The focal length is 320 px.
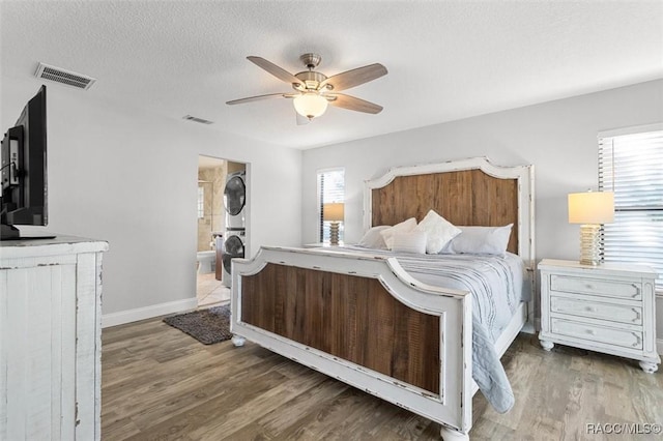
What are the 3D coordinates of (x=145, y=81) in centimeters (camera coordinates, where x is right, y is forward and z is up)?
(-168, 292, 126)

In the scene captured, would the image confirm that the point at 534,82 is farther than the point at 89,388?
Yes

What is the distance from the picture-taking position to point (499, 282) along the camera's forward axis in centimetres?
244

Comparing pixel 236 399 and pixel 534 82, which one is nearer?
pixel 236 399

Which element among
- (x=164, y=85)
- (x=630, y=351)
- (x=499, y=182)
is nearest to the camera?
(x=630, y=351)

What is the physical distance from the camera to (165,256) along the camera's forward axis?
12.9 feet

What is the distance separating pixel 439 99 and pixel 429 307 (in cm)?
244

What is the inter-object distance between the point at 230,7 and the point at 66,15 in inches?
40.2

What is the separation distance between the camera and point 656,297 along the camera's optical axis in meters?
2.84

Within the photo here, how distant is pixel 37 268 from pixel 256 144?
4193 mm

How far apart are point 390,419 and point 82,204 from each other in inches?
137

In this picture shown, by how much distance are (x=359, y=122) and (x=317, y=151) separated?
153 centimetres

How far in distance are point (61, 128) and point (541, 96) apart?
478 cm

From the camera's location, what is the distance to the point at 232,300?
9.80 feet

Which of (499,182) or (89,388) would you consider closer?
(89,388)

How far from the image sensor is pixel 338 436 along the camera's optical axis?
1.75m

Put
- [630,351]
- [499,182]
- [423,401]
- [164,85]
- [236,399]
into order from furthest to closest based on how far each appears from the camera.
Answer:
[499,182] > [164,85] > [630,351] > [236,399] > [423,401]

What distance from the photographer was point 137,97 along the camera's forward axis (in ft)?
10.9

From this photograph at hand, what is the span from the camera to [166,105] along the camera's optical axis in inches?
138

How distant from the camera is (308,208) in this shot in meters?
5.70

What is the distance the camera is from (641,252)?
2947 mm

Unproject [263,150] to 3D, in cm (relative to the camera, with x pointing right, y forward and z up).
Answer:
(-107, 509, 111)

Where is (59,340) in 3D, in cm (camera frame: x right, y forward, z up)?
(-87, 103, -38)
